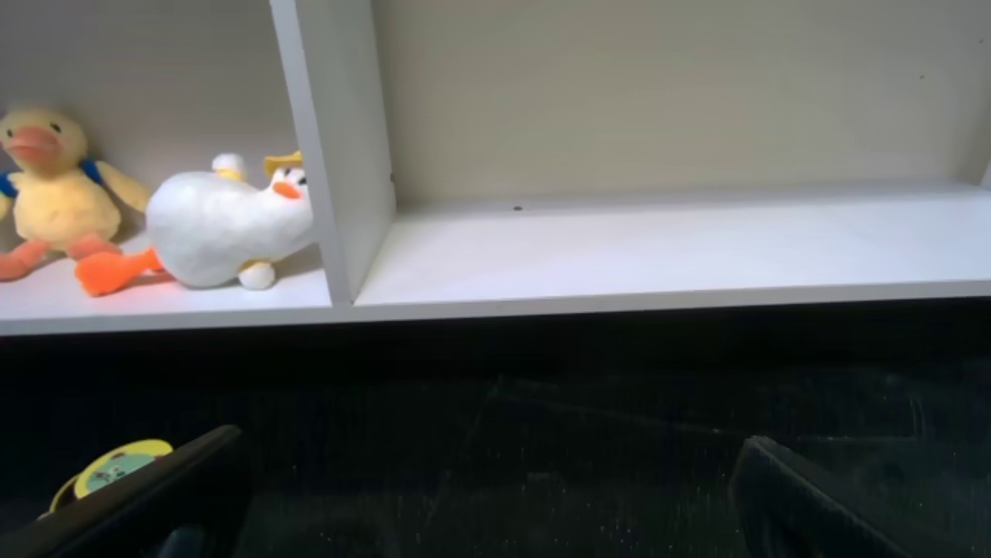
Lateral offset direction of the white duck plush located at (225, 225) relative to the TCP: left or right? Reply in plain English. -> Left!
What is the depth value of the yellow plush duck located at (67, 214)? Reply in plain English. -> The depth is 38.2cm.
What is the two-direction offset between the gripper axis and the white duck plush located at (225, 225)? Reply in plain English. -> Shift 17.2cm left and 4.4cm down.
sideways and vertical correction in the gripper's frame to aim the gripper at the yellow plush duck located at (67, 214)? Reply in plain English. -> Go 32.9cm left and 6.1cm down.
